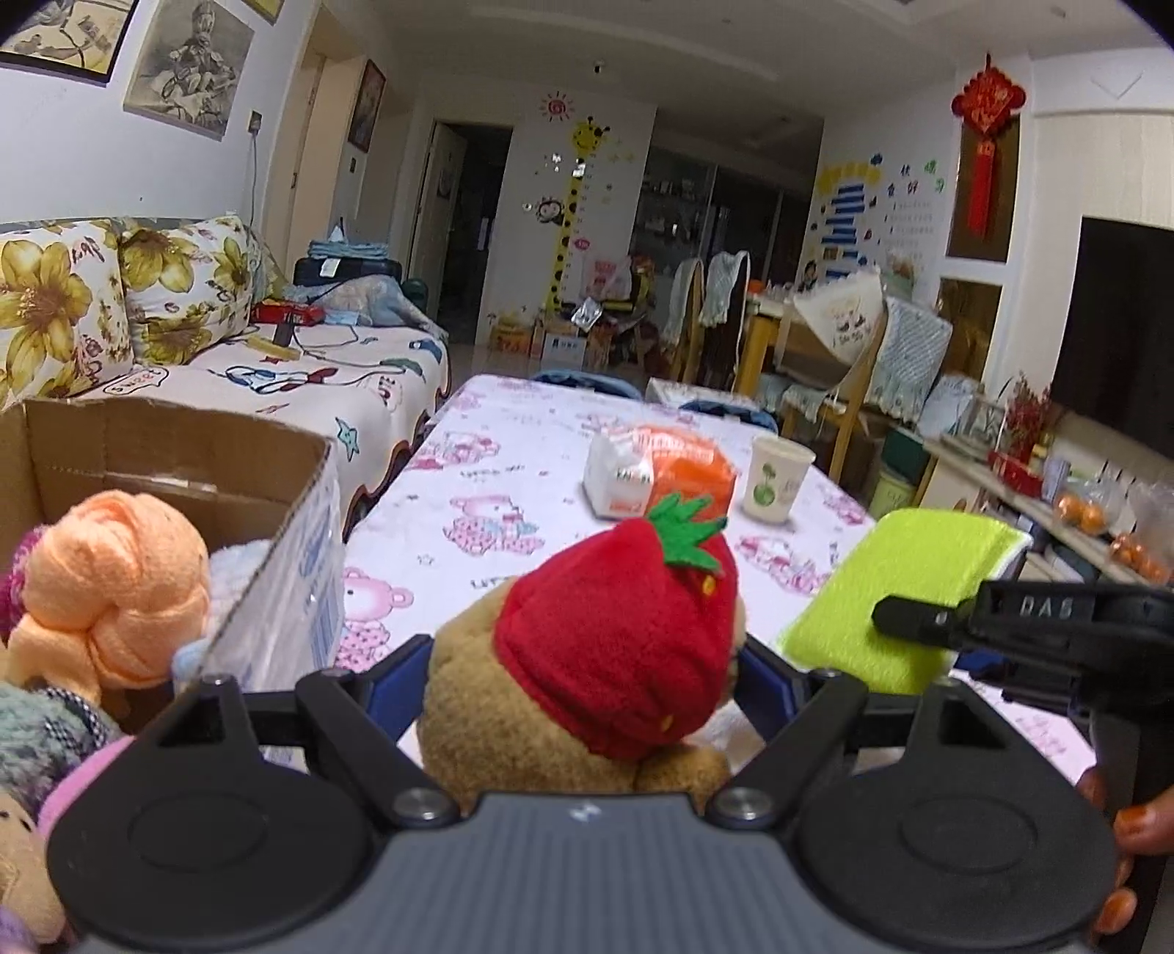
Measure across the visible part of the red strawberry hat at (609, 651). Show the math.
True size ≈ 5.2 cm
Edges: (527, 693), (737, 586)
Size in the image = sqrt((737 - 527)^2 + (693 - 586)^2) = 236 px
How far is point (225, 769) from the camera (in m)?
0.057
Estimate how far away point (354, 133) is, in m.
2.260
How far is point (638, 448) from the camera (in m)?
0.462
